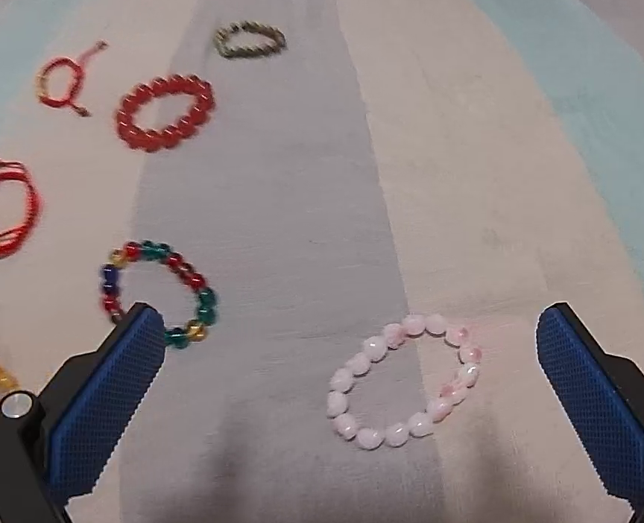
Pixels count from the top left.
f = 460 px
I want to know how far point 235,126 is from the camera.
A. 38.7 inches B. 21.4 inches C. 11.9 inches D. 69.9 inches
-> C.
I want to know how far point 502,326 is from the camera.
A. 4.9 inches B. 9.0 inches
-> B.
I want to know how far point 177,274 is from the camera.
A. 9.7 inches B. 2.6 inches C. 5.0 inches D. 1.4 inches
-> A.
